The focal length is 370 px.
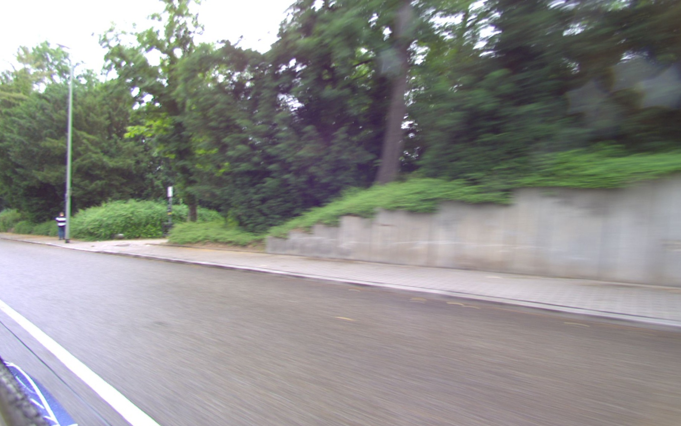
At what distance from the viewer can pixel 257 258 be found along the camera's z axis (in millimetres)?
10953

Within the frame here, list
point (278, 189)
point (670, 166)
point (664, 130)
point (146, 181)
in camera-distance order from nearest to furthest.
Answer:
1. point (670, 166)
2. point (664, 130)
3. point (278, 189)
4. point (146, 181)

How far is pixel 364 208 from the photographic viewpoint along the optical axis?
9.58 meters

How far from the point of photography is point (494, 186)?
7531 mm

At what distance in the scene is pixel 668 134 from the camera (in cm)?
754

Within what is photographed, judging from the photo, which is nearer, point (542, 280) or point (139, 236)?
point (542, 280)

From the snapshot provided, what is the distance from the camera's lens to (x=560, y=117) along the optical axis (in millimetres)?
7624

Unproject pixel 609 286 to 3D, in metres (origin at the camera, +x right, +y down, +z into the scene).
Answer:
(4.38, 1.16, 6.14)

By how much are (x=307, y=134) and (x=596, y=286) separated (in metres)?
8.08

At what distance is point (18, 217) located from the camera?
37287 millimetres

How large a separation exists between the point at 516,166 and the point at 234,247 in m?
9.62

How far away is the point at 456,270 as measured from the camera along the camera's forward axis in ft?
26.0

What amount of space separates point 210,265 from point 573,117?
909 cm

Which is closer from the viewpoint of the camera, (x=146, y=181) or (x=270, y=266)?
(x=270, y=266)

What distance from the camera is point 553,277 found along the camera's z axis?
6.78 metres

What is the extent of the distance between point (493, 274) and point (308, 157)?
5983 millimetres

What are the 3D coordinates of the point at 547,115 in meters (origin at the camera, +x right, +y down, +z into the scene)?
(3.99, -1.82, 7.20)

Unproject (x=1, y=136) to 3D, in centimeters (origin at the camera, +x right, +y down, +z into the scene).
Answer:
(-2495, -547, 2675)

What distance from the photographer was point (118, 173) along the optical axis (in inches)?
984

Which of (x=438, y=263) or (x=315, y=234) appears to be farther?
(x=315, y=234)

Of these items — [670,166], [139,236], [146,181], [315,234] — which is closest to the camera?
[670,166]

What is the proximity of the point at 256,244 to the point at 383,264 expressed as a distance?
5387mm

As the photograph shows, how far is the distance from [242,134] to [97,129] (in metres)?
18.7
